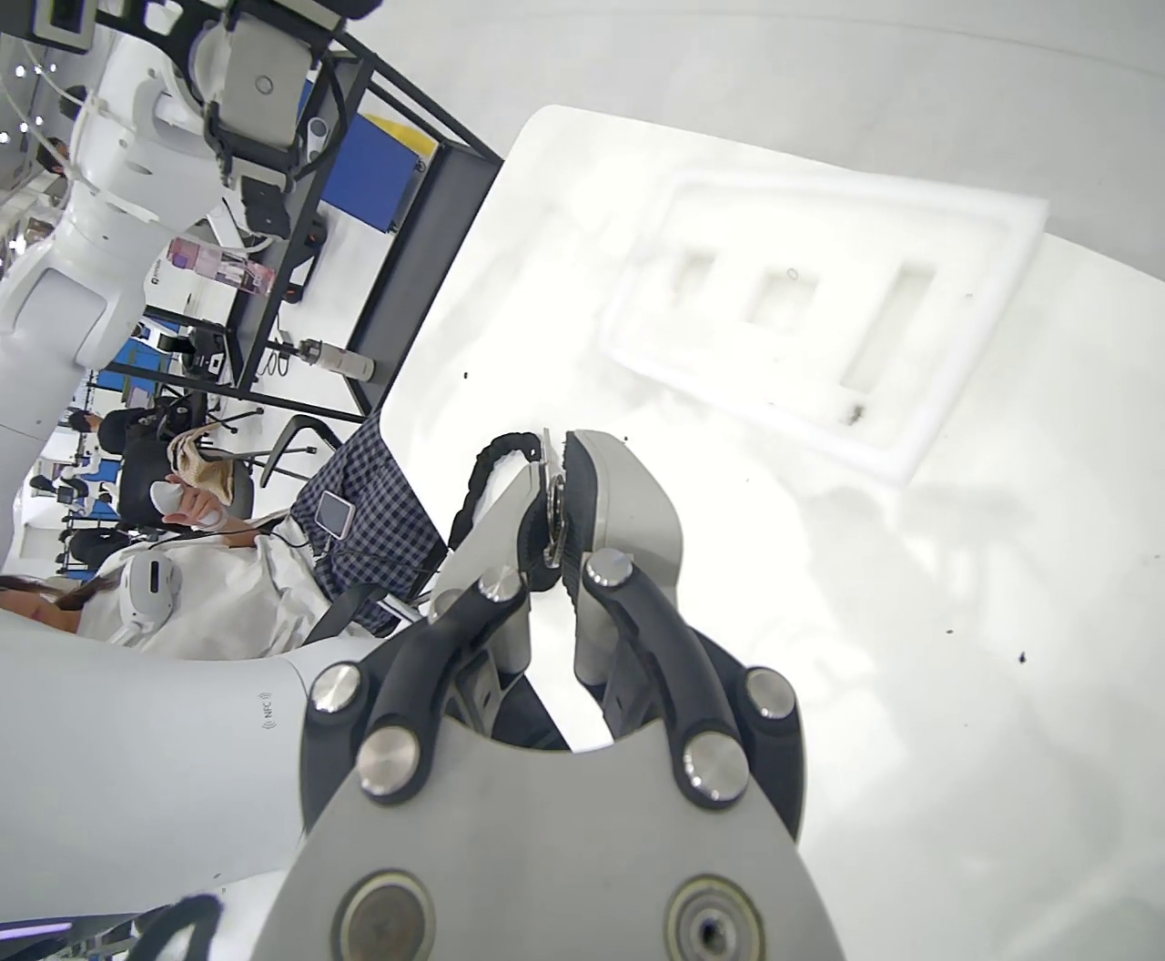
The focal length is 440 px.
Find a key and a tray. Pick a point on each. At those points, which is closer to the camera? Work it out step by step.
Key: pixel (550, 495), depth ≈ 11.7 cm
Tray: pixel (983, 301), depth ≈ 26.7 cm
Depths: 11.7 < 26.7
Answer: key
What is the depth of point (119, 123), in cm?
28.4
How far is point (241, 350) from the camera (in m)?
1.085
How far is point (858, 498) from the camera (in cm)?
33.1
